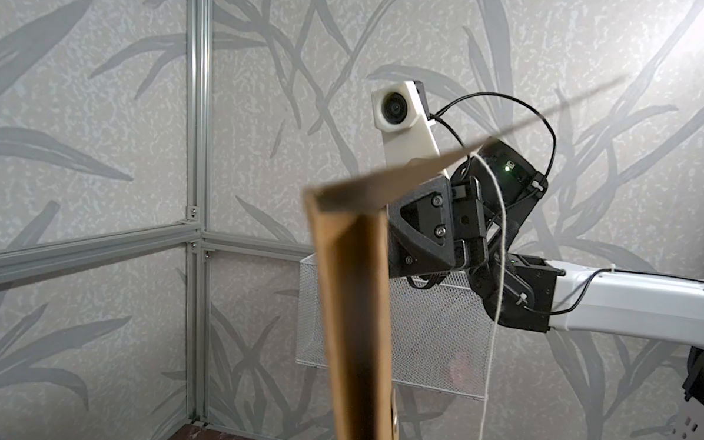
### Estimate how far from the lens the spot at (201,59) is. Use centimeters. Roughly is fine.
81

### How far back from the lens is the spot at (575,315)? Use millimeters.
350

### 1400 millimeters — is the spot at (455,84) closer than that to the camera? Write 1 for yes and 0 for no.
1

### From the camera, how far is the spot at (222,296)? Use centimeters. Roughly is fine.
87

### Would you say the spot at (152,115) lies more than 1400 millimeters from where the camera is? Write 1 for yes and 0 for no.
0

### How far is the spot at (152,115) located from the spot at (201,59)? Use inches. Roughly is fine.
6

